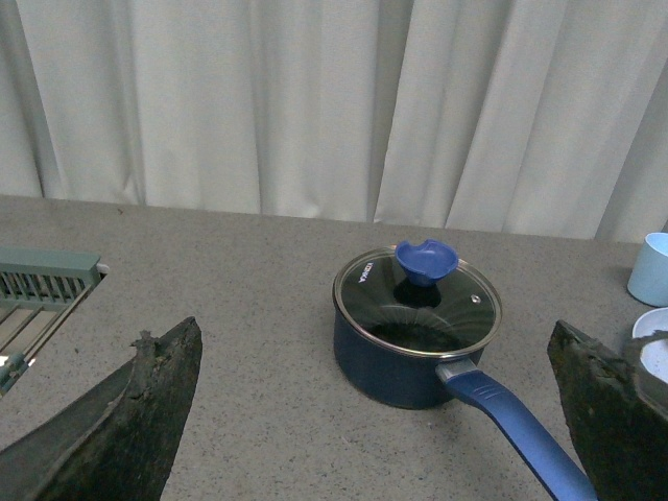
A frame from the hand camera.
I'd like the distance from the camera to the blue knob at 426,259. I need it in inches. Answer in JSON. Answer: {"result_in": 16.1}
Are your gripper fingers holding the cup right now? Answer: No, they aren't.
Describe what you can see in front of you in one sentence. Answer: A dark blue saucepan with a lid sits on a speckled grey-brown surface in front of a pale curtain, with a greenish rack at the left, a light blue cup and white dishware at the right, and two dark gripper fingers in the foreground.
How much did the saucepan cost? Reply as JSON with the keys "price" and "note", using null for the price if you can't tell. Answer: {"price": null, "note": "The photo doesn't show what the saucepan cost."}
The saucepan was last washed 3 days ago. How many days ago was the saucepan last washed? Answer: 3 days ago.
